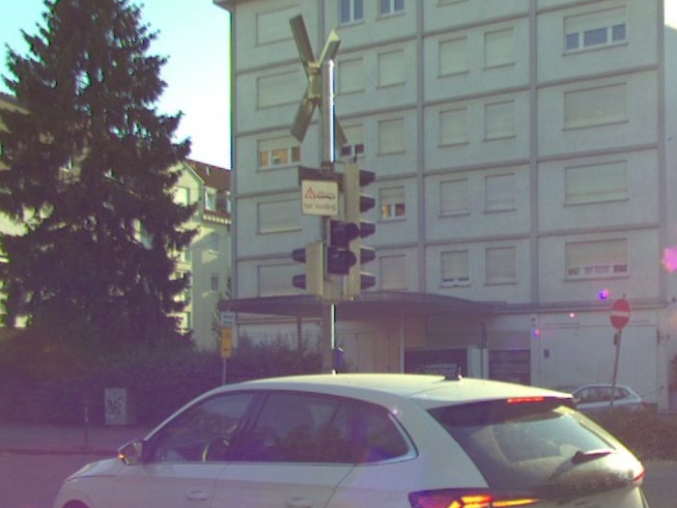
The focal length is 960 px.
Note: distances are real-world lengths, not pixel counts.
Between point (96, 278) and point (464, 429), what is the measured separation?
87.7ft

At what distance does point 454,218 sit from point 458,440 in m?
36.6

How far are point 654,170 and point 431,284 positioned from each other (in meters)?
10.4

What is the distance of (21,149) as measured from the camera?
3236 cm

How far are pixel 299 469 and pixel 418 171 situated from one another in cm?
3728

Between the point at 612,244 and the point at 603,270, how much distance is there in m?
6.08

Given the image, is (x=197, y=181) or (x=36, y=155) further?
(x=197, y=181)

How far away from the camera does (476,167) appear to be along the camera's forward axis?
39931 mm

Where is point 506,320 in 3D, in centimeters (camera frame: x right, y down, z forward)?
(685, 257, 3848)

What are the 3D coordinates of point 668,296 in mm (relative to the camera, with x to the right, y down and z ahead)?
(12382, 1473, 35033)

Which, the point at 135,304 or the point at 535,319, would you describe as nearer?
the point at 135,304

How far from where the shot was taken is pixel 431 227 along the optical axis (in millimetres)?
41017

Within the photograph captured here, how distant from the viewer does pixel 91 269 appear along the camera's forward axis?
31.1 meters

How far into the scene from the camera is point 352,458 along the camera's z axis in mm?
4446

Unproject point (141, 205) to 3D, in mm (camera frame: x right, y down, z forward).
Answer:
(-5947, -1375, 30849)

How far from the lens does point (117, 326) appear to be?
96.9 ft

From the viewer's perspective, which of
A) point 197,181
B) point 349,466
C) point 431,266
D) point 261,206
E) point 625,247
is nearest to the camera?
point 349,466

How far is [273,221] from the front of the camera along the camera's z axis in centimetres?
4620

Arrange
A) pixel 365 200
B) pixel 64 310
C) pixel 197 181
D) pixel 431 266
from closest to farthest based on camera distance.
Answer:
pixel 365 200
pixel 64 310
pixel 431 266
pixel 197 181

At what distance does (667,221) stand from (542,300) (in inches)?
224

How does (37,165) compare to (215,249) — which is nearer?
(37,165)

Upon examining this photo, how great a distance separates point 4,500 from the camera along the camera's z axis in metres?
12.1

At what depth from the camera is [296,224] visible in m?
45.4
